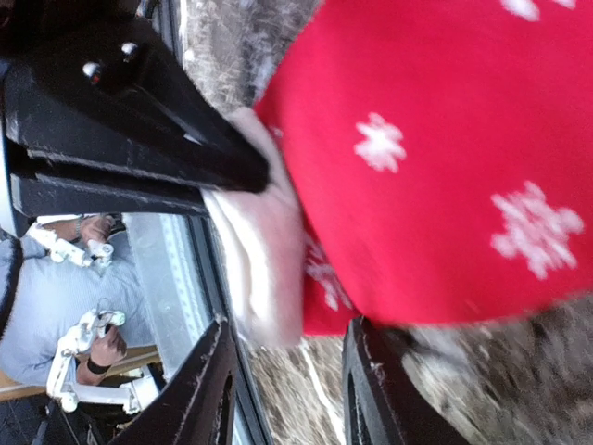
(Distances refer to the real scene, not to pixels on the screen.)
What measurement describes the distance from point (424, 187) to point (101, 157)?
74 millimetres

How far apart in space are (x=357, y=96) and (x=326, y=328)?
64 mm

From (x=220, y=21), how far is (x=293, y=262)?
0.401ft

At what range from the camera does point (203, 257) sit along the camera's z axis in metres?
0.204

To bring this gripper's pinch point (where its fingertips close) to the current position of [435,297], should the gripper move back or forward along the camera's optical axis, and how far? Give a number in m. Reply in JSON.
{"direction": "back", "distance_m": 0.021}

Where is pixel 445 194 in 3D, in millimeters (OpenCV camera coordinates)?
(29, -5, 54)

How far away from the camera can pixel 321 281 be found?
0.089 metres

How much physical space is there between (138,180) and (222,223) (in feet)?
0.093

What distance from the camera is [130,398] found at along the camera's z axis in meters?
0.844

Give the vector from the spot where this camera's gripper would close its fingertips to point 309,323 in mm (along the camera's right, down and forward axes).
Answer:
(6, 0, 11)

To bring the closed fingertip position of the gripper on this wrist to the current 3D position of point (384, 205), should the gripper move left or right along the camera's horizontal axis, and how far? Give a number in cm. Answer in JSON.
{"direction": "right", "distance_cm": 2.0}

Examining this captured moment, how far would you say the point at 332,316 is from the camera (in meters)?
0.088

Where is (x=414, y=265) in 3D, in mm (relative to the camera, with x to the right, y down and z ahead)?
(27, 9, 63)

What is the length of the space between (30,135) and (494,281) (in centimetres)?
10.3

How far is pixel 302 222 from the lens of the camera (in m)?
0.095

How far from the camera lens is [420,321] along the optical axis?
0.218 feet

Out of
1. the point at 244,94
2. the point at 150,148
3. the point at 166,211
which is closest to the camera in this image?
the point at 150,148

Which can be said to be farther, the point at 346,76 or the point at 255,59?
the point at 255,59

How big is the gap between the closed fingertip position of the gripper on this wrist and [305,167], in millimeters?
46

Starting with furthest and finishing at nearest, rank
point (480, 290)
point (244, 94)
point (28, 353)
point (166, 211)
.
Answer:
point (28, 353) → point (244, 94) → point (166, 211) → point (480, 290)

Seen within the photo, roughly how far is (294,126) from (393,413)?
0.074 meters

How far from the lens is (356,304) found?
0.082 metres

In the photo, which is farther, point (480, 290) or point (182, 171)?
point (182, 171)

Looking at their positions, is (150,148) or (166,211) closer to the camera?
(150,148)

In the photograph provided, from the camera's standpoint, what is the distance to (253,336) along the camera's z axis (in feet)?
0.274

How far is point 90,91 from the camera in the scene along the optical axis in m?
0.063

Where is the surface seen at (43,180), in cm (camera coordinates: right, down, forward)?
(-6.7, -1.2, 6.9)
